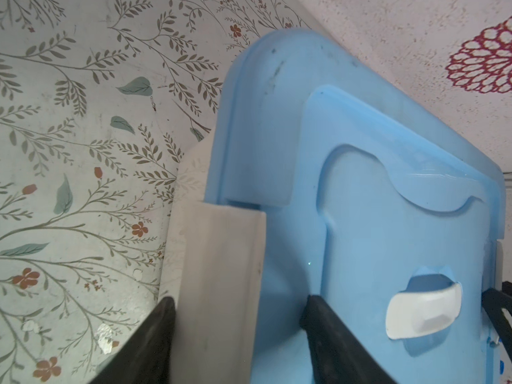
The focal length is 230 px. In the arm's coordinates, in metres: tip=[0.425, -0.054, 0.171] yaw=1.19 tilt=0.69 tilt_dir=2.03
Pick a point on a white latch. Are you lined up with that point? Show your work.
White latch: pixel (220, 260)
Spot straight below the gripper: (242, 310)
Gap right in the picture ~ -0.016 m
Gap up in the picture ~ 0.026 m
Picture right, in the arm's axes = (cos(yaw), sin(yaw)) = (cos(1.19), sin(1.19)) = (0.372, 0.928)
Picture up, in the arm's axes = (-sin(yaw), cos(yaw)) = (-0.928, 0.372)
Move = gap right * picture right + gap up * picture up = -0.016 * (0.372, 0.928) + 0.026 * (-0.928, 0.372) = (-0.030, -0.005) m
New position = tip + move = (0.425, -0.054) + (-0.030, -0.005) = (0.395, -0.059) m
Length of the move = sqrt((-0.030)**2 + (-0.005)**2) = 0.030 m
Lined up (within 0.02 m)? 0.030 >= 0.02, so no
